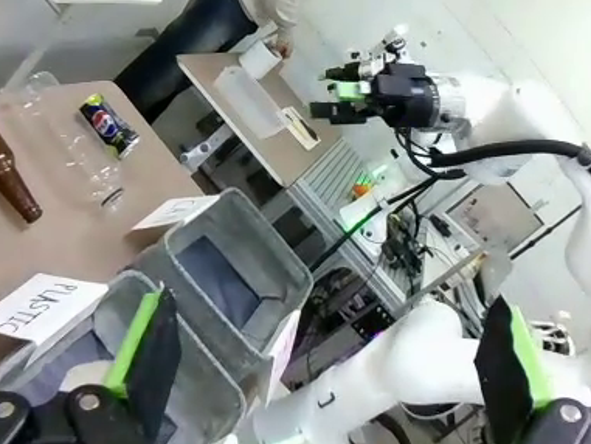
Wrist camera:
> What is the distance between the camera and the spot at x=41, y=242?
A) 2 ft B) 1 ft
A)
> What is the distance between the camera and the spot at x=467, y=197?
A) 3 ft B) 5 ft C) 9 ft D) 1 ft
C)
> What is the distance between the camera and the spot at x=500, y=249?
A) 9 ft B) 63 ft C) 17 ft D) 33 ft
A)
> What is the distance between the camera and the spot at x=281, y=135?
A) 14 ft B) 7 ft
B)
> What is the distance between the camera and the spot at x=56, y=27?
A) 13 ft B) 9 ft C) 7 ft D) 5 ft
D)
